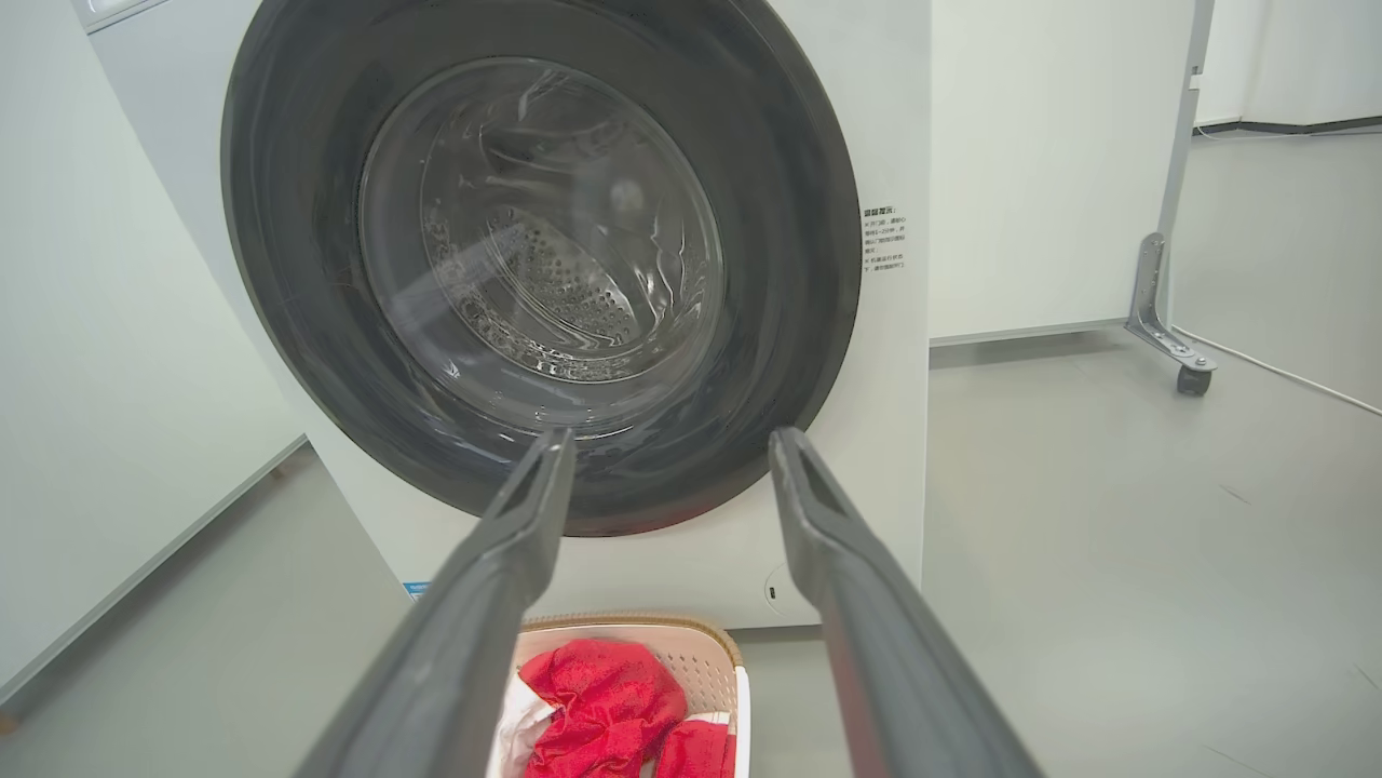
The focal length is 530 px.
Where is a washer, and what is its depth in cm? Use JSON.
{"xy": [554, 209], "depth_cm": 45.3}
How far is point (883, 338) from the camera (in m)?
0.46
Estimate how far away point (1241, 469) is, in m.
0.75
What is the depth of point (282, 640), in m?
0.86
